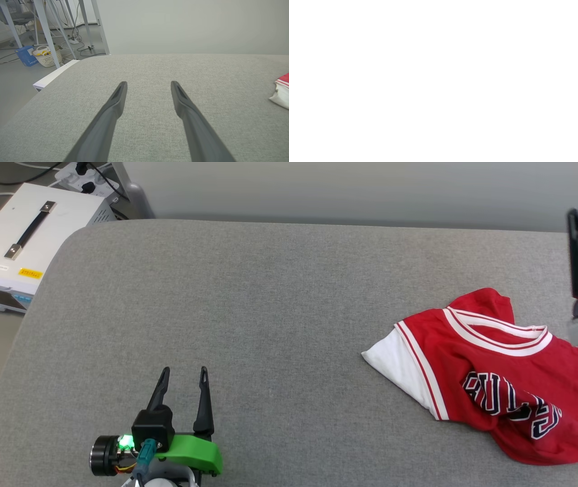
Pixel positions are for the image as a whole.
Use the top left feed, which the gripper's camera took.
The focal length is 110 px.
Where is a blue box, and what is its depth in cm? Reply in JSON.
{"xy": [24, 58], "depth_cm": 113.9}
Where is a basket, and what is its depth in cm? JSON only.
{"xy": [47, 56], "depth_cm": 108.2}
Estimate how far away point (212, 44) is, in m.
0.58
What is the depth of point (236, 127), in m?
0.17
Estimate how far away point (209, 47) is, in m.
0.60
